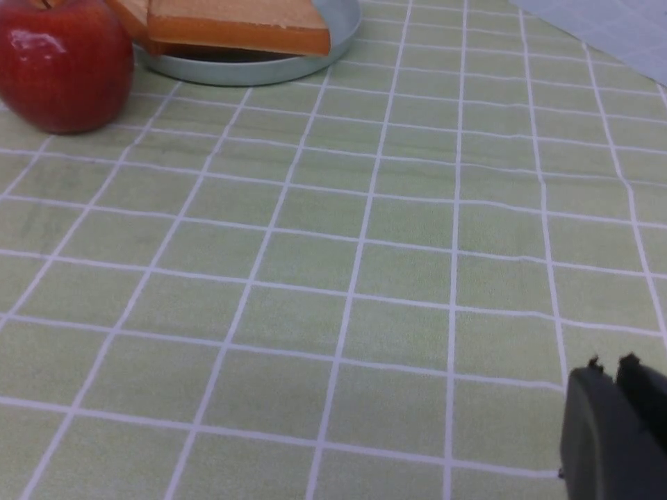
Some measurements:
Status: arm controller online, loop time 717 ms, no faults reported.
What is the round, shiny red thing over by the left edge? A red apple
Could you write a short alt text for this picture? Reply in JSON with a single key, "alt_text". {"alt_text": "A green checked tablecloth with a fruit and a plate near the top left, and a dark gripper at the lower right."}
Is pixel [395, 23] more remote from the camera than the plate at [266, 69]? yep
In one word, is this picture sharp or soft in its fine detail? Soft
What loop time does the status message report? 717 ms
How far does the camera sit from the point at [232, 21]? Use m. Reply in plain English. Roughly 0.402 m.
